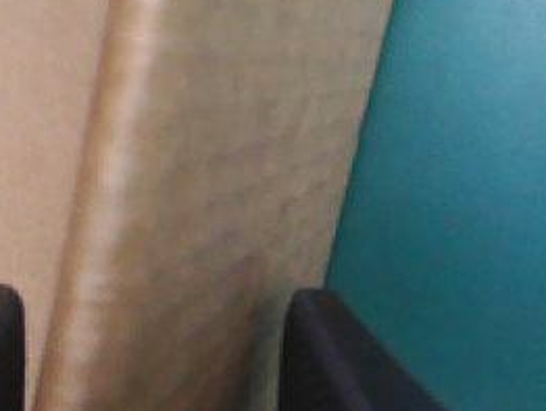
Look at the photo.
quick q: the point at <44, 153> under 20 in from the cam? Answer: Yes
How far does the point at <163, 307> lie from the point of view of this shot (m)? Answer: 0.094 m
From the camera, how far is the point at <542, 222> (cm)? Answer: 16.6 cm
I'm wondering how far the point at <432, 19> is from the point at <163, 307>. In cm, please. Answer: 8.8 cm
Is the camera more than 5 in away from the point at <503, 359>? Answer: Yes
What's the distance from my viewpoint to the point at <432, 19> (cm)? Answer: 16.6 cm
